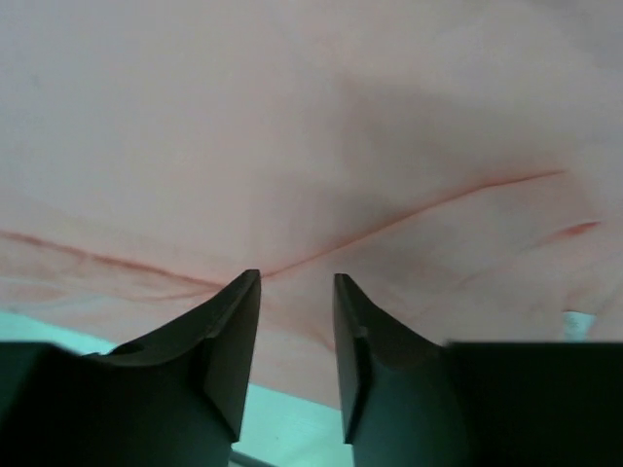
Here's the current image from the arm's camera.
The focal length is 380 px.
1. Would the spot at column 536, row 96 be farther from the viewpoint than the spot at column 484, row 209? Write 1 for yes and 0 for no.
0
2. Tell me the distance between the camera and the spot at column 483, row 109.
18.3 cm
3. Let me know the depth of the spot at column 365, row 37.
18.3 cm
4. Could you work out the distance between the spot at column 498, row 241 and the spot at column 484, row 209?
2.1 cm
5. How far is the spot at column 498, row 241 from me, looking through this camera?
21.0 cm
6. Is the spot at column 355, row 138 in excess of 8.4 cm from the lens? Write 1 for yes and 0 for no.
1
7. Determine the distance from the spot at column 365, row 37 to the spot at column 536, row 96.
8.5 cm
